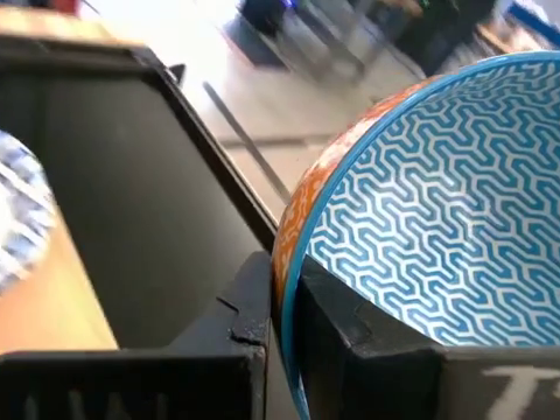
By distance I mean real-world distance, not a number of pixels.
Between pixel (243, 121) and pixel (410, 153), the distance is 232.5 cm.
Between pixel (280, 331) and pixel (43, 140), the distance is 51.2 cm.
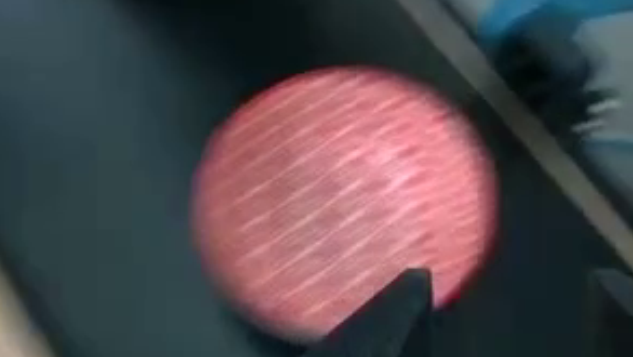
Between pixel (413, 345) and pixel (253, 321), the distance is 25.2 cm.
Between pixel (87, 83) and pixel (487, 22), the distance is 21.9 cm.
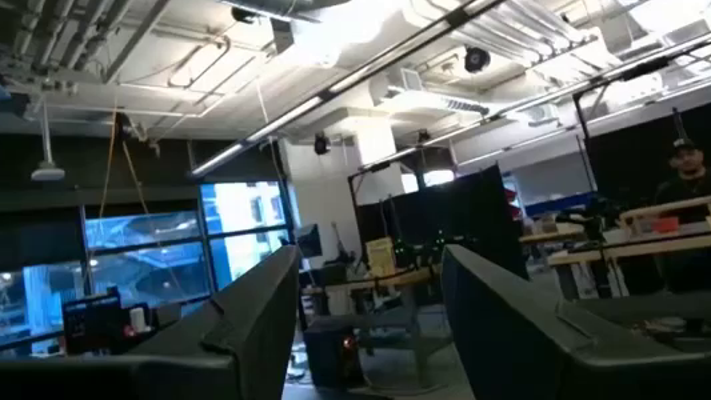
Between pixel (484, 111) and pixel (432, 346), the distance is 270.8 cm.
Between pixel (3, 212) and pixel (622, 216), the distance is 472.6 cm.
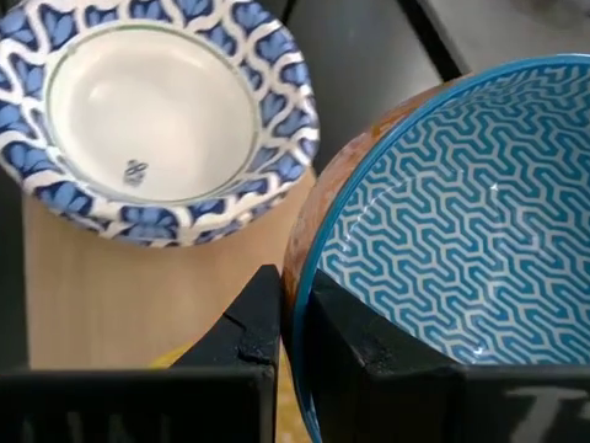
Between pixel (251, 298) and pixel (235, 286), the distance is 16.3 cm.
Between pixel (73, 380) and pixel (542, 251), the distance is 15.2 cm.
